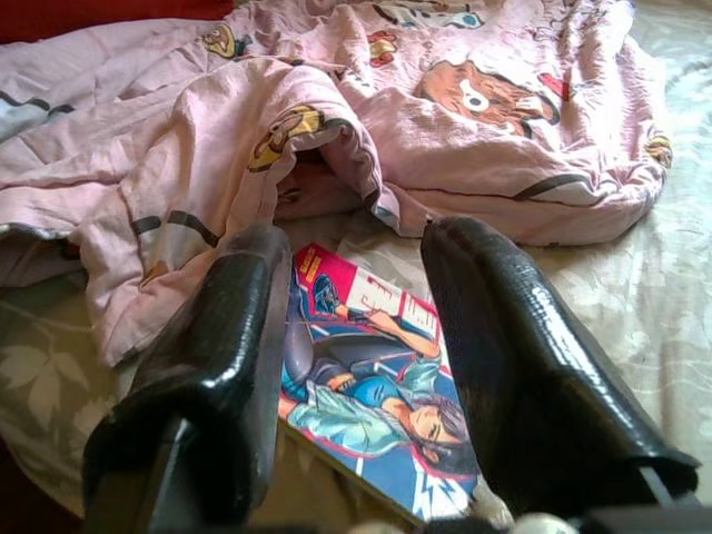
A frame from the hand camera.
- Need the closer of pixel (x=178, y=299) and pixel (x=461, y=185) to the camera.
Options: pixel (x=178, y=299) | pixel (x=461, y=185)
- pixel (x=178, y=299)
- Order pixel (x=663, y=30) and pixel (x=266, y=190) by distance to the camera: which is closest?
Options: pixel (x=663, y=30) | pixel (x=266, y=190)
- pixel (x=266, y=190)
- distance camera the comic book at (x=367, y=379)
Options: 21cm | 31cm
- 31cm
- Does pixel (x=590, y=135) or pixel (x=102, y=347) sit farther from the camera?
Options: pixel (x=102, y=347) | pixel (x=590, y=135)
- pixel (x=590, y=135)
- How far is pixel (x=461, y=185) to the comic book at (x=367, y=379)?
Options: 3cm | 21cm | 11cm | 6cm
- 21cm
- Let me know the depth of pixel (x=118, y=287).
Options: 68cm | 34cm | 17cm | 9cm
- 34cm
